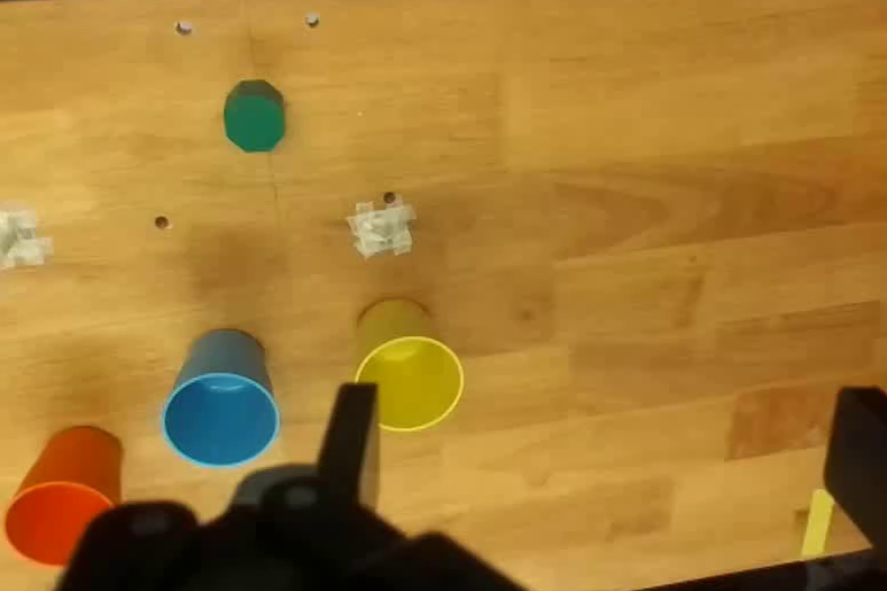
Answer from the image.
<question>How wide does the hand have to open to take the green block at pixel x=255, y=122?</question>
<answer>3.9 centimeters.</answer>
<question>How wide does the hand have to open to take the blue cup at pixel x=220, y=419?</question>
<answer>7.3 centimeters.</answer>
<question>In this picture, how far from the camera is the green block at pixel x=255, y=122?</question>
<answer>52.8 centimeters.</answer>
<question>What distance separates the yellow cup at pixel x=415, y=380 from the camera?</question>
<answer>63.3 centimeters.</answer>
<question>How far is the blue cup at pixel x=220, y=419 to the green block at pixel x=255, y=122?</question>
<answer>22.3 centimeters.</answer>
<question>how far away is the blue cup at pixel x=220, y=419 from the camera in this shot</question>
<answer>62.1 centimeters.</answer>
